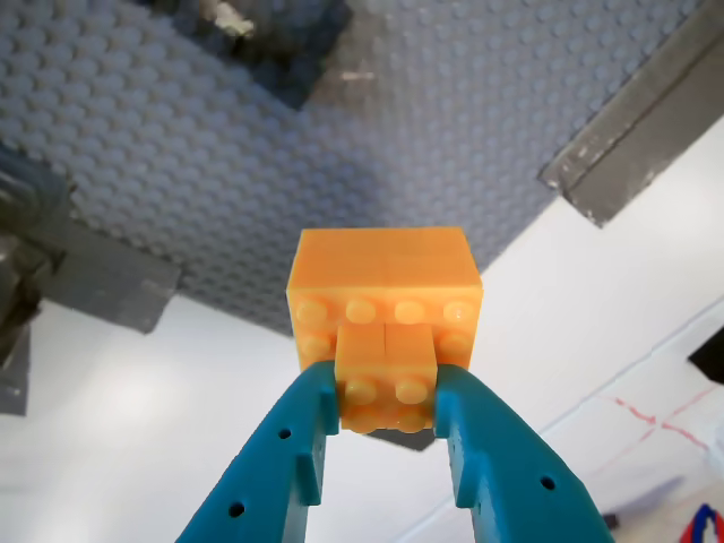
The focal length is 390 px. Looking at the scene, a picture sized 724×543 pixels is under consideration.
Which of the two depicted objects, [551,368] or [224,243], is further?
[551,368]

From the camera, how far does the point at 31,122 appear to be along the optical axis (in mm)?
132

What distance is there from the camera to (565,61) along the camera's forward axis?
0.454 ft

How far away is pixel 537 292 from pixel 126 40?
0.20m

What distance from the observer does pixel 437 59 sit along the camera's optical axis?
133mm

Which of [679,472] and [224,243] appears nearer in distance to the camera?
[224,243]

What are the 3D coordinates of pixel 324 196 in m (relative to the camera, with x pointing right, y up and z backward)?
(-0.016, 0.029, -0.156)

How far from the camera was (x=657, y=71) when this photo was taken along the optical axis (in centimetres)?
14.3

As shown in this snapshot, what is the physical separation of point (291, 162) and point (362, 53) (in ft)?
0.14

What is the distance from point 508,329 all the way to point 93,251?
195 mm

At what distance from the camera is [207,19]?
10.5cm

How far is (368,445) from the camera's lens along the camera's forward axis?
0.839 ft

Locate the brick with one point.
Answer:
(385, 312)

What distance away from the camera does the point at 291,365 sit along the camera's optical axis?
209 mm

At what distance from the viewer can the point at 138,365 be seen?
199 mm

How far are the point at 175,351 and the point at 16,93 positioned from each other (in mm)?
121

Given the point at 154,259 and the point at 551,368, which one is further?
the point at 551,368

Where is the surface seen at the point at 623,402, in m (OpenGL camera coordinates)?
(0.165, -0.085, -0.254)
